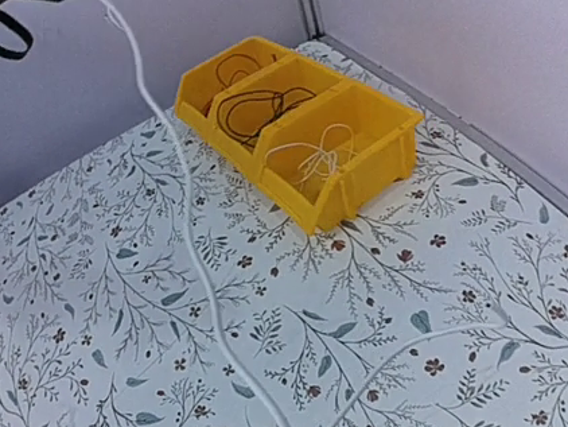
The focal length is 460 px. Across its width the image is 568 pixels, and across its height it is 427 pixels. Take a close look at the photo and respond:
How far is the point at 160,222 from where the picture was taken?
589mm

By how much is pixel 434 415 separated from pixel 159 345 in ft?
0.937

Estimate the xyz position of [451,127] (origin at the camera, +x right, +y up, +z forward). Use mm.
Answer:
(223, 116, 578)

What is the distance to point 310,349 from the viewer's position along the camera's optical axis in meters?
0.422

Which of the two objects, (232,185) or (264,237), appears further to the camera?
(232,185)

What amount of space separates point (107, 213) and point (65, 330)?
0.189 m

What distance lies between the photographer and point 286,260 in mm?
499

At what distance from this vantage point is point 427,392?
36.5cm

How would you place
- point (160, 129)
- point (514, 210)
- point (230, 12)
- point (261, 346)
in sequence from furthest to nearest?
point (230, 12) → point (160, 129) → point (514, 210) → point (261, 346)

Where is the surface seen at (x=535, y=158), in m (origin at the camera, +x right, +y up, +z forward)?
(0.309, 0.070, 0.506)

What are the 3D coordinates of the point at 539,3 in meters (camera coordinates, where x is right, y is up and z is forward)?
(0.253, 0.212, 0.378)

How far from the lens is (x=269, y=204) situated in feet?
1.843

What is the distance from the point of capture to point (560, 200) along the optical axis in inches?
18.69

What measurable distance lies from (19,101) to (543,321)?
832 mm

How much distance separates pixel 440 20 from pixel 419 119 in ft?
0.545

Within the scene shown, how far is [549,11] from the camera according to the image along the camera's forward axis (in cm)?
37.1

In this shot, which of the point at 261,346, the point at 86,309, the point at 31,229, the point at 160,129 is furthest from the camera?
the point at 160,129

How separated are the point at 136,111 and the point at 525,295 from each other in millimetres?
715

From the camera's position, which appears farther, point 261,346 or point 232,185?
point 232,185

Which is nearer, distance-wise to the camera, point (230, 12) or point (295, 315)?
point (295, 315)

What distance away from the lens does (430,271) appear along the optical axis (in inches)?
17.55

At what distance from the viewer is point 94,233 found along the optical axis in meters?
0.608

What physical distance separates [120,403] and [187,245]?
0.204m
